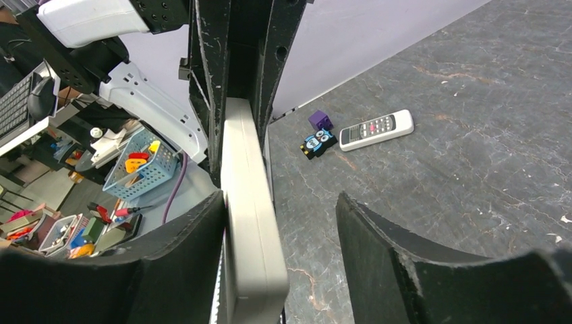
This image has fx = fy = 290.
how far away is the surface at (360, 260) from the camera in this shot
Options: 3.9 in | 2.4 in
3.9 in
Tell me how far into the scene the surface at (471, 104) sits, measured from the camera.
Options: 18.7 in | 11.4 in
18.7 in
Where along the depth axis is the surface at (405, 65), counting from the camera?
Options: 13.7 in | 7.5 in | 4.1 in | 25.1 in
25.1 in
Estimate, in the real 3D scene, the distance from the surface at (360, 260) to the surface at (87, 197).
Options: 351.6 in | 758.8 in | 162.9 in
162.9 in
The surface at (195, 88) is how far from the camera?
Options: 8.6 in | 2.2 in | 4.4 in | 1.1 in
8.6 in
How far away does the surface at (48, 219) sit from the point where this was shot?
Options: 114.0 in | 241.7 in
114.0 in
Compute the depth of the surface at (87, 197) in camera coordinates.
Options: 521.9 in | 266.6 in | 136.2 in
136.2 in
